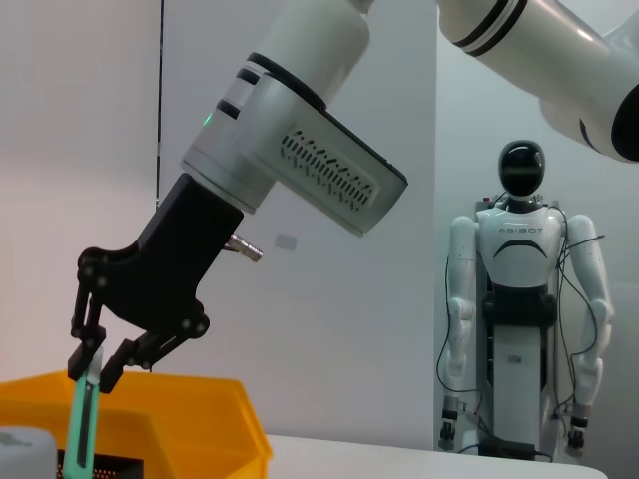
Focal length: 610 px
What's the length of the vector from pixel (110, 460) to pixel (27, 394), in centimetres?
About 22.3 cm.
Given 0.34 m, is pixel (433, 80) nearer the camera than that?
No.
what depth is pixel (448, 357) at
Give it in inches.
About 90.4 in.
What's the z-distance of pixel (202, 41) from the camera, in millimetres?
About 882 mm.
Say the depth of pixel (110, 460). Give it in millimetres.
About 358 mm.
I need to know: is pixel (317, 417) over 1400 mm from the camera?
No.
